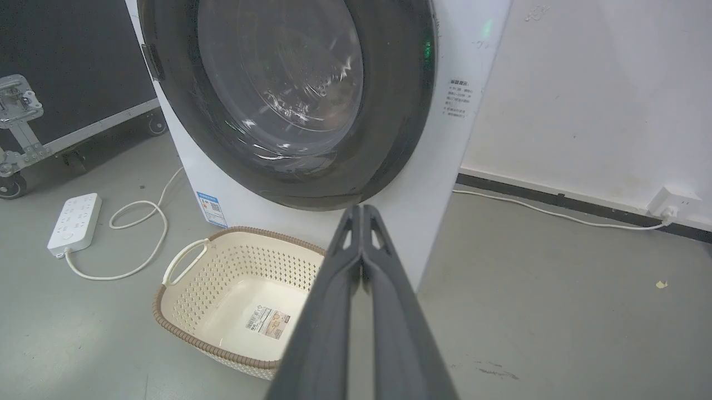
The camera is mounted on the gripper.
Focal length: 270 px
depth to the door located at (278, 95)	49 cm.
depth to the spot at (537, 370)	52 cm.
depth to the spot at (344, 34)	38 cm.
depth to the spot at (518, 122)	82 cm.
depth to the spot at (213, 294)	60 cm.
